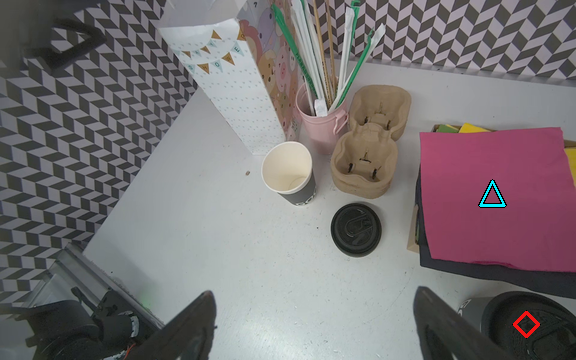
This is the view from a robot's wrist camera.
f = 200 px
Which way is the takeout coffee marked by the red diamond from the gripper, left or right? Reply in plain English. Right for the takeout coffee marked by the red diamond.
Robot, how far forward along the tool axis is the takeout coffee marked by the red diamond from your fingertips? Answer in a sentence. The takeout coffee marked by the red diamond is 5.3 cm ahead.
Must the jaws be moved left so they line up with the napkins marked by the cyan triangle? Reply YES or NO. NO
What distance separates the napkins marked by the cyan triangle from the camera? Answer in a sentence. That's 30.5 cm.
